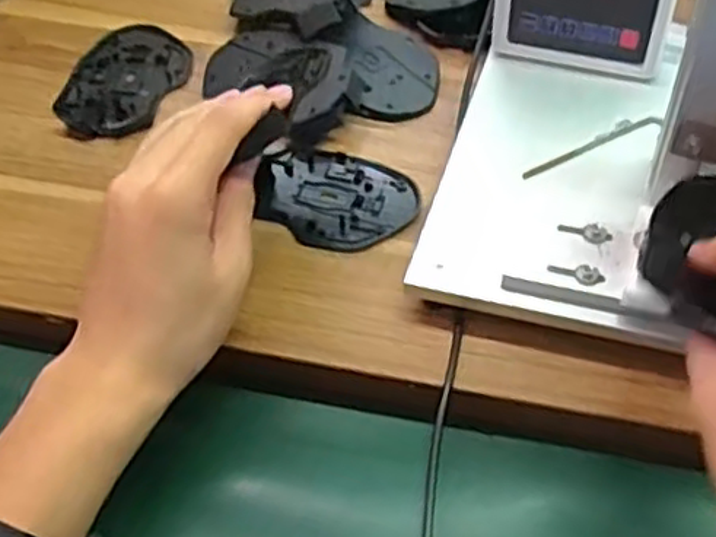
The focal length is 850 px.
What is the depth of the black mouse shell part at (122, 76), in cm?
56.1
